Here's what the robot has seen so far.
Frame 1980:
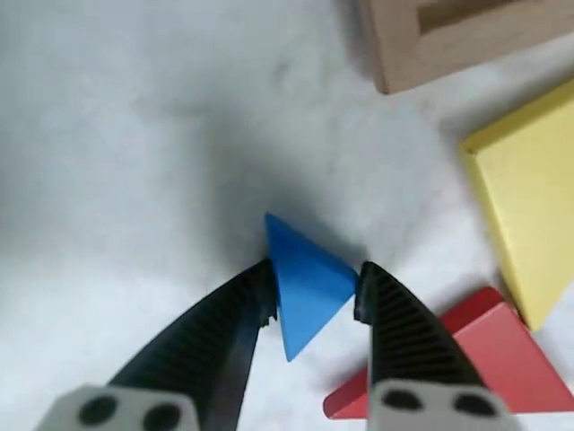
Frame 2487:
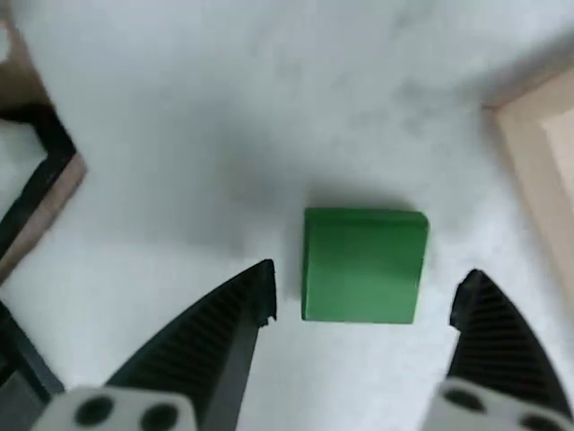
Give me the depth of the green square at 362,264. 4.6 in
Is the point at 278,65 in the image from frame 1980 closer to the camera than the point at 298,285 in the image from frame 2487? yes
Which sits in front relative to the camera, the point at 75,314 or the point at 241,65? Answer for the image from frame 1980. the point at 241,65
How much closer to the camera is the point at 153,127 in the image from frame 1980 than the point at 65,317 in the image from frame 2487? 1.7 in
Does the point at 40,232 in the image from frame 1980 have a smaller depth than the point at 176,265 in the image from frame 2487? yes
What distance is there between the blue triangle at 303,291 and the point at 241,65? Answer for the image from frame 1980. 2.3 in
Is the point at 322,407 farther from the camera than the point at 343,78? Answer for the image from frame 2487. yes
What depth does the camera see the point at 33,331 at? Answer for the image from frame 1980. 4.5 in
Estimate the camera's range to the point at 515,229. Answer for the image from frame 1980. 4.5 in
